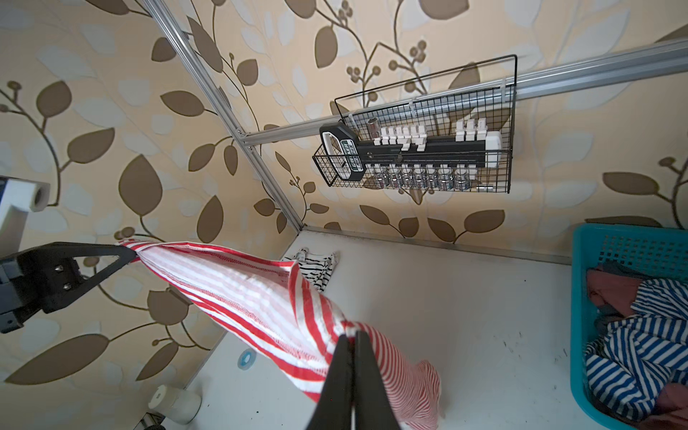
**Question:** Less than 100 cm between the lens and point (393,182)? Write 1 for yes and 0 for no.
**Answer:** 1

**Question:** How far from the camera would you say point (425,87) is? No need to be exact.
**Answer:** about 50 cm

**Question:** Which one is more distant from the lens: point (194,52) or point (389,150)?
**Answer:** point (194,52)

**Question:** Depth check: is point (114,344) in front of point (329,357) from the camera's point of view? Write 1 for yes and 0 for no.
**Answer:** 0

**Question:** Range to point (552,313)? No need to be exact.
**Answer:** about 51 cm

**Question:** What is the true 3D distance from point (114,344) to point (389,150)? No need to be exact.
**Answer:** about 85 cm

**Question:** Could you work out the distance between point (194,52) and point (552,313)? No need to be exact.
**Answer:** about 114 cm

